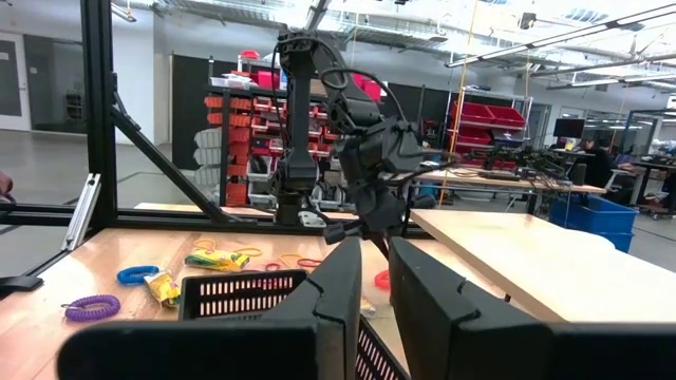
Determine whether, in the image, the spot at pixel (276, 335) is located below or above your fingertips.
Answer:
below
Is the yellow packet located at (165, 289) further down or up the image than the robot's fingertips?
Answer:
down
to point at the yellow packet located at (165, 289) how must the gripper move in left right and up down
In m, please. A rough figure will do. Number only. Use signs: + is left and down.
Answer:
[0.24, 0.22]
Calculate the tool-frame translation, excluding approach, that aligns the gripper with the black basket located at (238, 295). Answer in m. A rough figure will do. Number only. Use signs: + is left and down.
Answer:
[0.14, 0.22]
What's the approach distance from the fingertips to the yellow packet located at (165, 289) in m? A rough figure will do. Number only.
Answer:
0.27
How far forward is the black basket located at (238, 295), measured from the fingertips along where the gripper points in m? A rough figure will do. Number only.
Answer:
0.26
